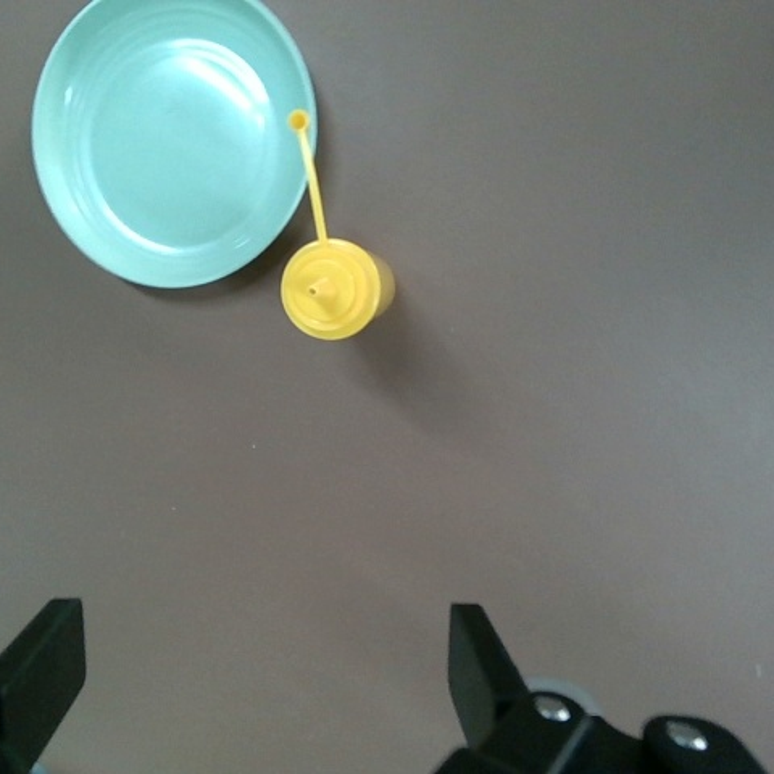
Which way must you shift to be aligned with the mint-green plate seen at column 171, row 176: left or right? left
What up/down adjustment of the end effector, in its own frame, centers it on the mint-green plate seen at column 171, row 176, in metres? 0.176 up
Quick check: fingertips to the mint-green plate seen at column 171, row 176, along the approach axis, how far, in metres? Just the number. 0.294
